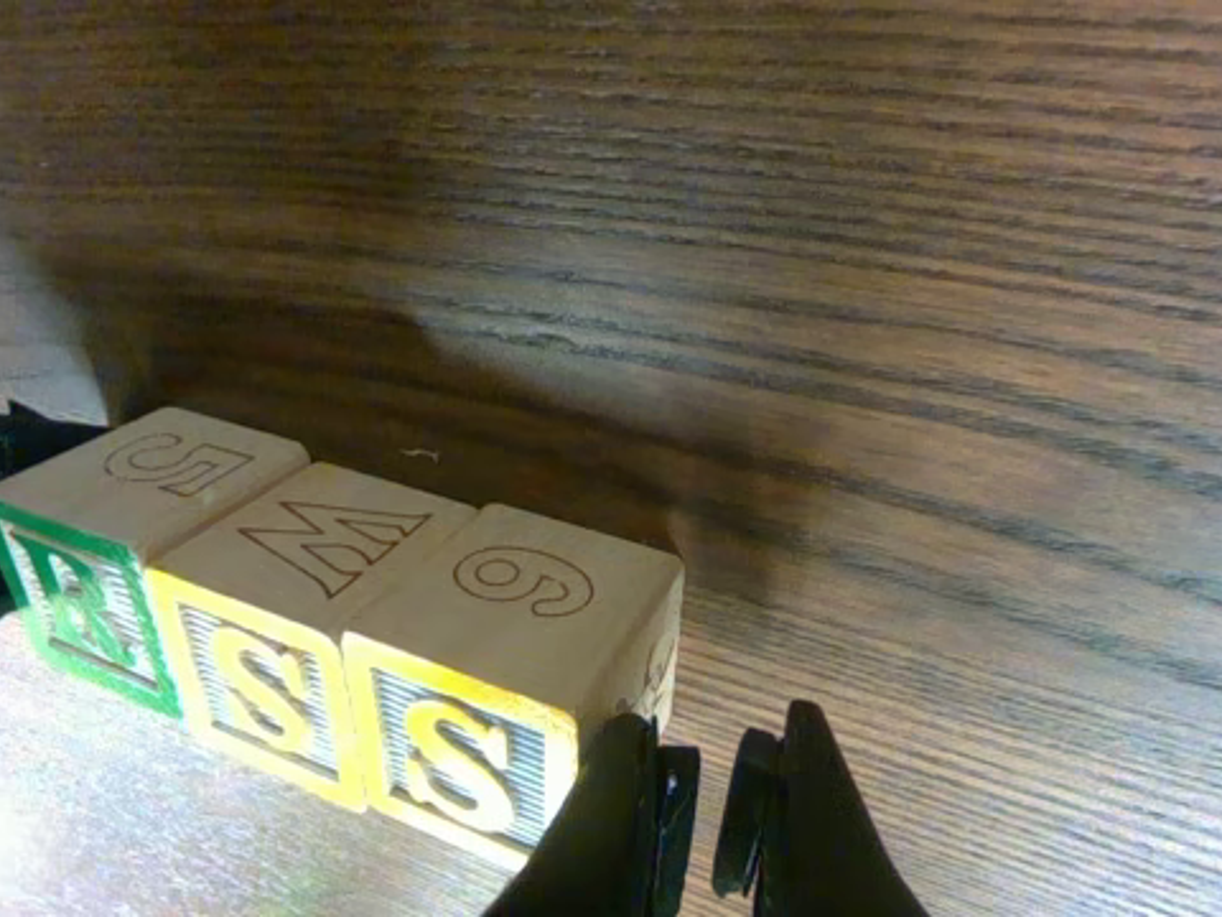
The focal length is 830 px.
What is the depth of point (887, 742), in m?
0.109
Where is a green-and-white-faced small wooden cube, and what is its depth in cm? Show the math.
Pixel: (126, 495)
Edge pixels: (51, 661), (177, 411)
Apparent size = sqrt((177 - 51)^2 + (661 - 411)^2) = 280 px
True size ≈ 4.0 cm
Distance = focal length * true size / apparent size = 830 * 4.0 / 280 = 11.9 cm
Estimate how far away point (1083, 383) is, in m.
0.080
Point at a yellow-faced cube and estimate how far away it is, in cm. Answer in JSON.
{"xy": [263, 584], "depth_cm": 9.9}
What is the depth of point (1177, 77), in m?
0.067
